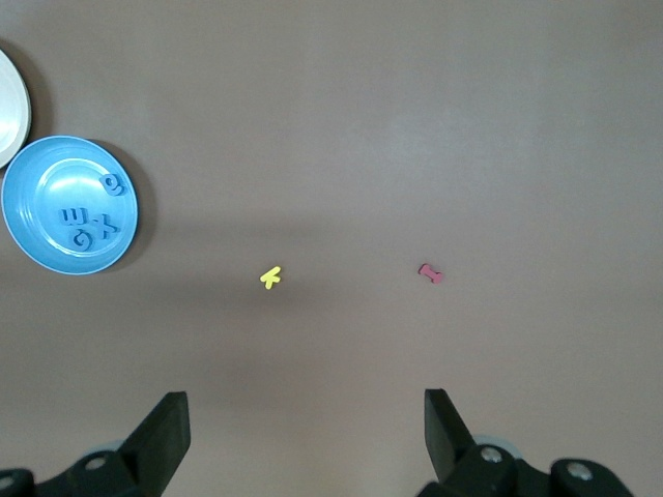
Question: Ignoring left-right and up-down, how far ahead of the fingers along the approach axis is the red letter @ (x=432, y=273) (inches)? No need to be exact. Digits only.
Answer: 16

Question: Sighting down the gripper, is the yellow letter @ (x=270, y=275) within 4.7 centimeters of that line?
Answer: No.

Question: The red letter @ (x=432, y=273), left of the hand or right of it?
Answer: right

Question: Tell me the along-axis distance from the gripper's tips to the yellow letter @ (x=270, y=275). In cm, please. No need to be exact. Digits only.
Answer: 43

